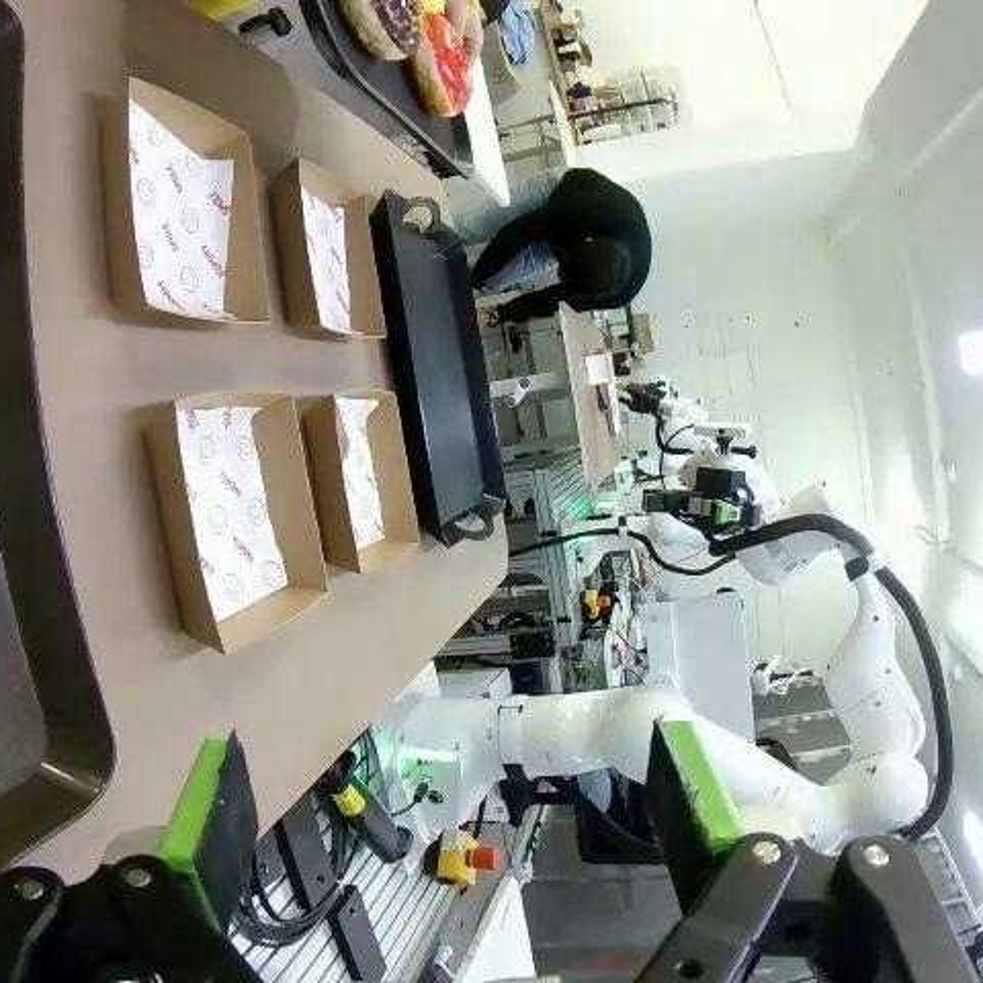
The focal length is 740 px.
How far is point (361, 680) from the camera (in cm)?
59.8
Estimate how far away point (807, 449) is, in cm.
418.2
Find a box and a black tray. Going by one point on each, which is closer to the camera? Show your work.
Box: at (277, 441), depth ≈ 50.8 cm
Black tray: at (437, 353), depth ≈ 87.8 cm
Compare the depths: 50.8 < 87.8
Closer to the camera: box
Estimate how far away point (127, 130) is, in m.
0.356
